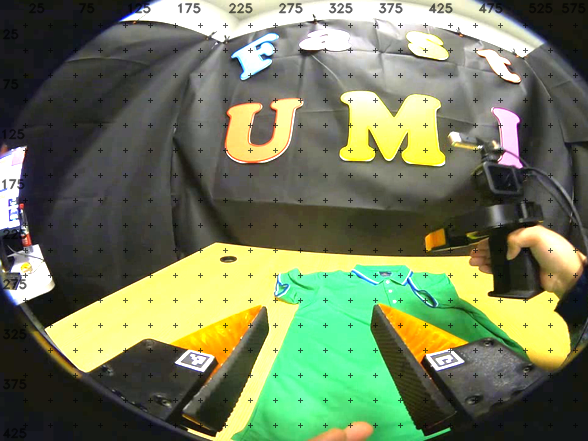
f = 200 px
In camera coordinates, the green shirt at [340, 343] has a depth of 23.7 cm.
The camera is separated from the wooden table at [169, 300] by 32.9 cm.
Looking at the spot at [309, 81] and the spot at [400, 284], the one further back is the spot at [309, 81].
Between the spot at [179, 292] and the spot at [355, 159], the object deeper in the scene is the spot at [355, 159].
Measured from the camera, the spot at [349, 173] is 57.2 cm away.
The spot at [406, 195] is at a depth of 52.5 cm.
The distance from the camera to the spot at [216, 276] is 46.0 cm.
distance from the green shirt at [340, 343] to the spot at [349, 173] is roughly 51.7 cm
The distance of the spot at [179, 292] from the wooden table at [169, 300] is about 4.3 cm.
